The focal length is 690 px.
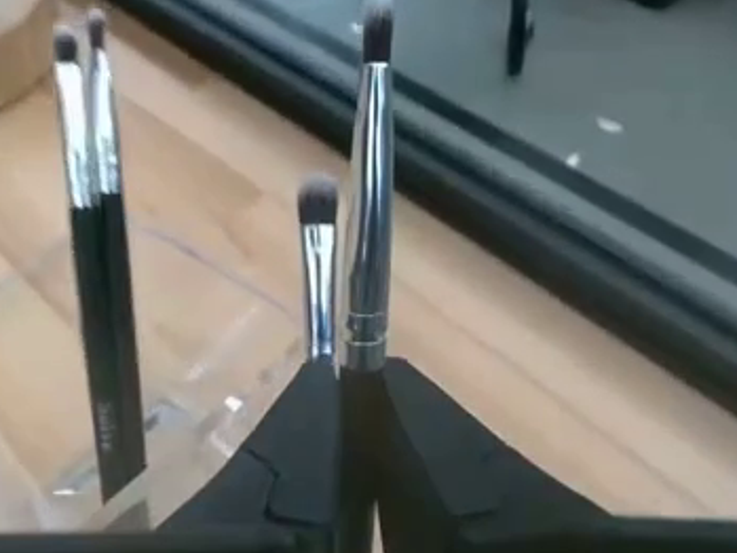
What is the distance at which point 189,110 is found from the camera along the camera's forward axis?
1.000ft

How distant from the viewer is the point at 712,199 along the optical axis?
1.580m

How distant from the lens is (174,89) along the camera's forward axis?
31.5 cm

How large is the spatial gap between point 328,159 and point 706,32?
204.7 centimetres

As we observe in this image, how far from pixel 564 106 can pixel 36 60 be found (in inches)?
63.59

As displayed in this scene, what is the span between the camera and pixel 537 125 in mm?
1709

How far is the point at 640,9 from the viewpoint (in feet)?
6.778

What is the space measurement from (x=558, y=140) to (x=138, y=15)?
145.7 centimetres

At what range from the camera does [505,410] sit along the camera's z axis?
8.72 inches

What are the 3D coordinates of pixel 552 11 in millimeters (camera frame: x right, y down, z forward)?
(517, -761, 2037)

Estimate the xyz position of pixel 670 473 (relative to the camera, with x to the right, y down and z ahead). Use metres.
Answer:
(0.088, 0.058, 0.214)

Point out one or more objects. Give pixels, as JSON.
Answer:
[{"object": "small clear holder", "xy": [184, 421]}, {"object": "silver-ferruled brush", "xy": [366, 207]}]

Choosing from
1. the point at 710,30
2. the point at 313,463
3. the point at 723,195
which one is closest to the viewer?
the point at 313,463

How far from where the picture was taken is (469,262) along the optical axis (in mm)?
260

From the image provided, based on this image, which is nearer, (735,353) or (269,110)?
(735,353)

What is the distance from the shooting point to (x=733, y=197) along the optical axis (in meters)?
1.589

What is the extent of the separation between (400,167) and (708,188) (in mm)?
1522

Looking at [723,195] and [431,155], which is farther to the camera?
[723,195]
